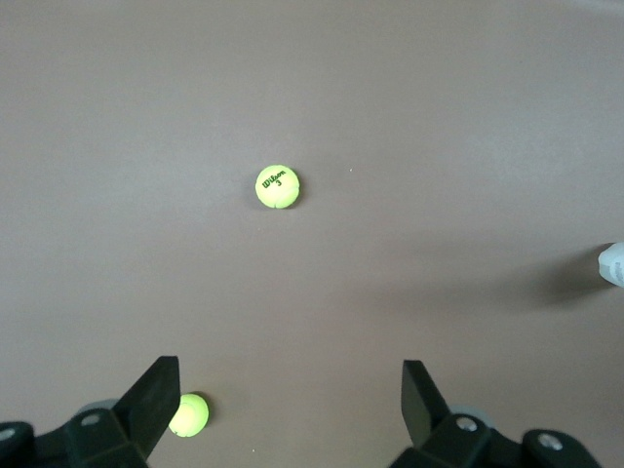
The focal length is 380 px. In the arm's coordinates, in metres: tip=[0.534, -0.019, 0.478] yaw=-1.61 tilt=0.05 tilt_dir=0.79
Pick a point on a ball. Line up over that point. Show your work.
Ball: at (278, 180)
Where the gripper would land: (321, 259)
Gap right in the picture ≈ -0.060 m
Gap up in the picture ≈ 0.130 m
Picture right, in the arm's axes = (cos(yaw), sin(yaw)) = (cos(-1.61), sin(-1.61)) = (-0.039, -0.999)
Picture up, in the arm's axes = (-sin(yaw), cos(yaw)) = (0.999, -0.039)
Move = gap right × picture right + gap up × picture up = -0.060 × (-0.039, -0.999) + 0.130 × (0.999, -0.039) = (0.132, 0.055) m
Goal = tip + move = (0.534, -0.019) + (0.132, 0.055) = (0.666, 0.036) m
Length of the move = √(0.132² + 0.055²) = 0.143 m
Lined up already (within 0.02 m)? 0.143 ≥ 0.02, so no
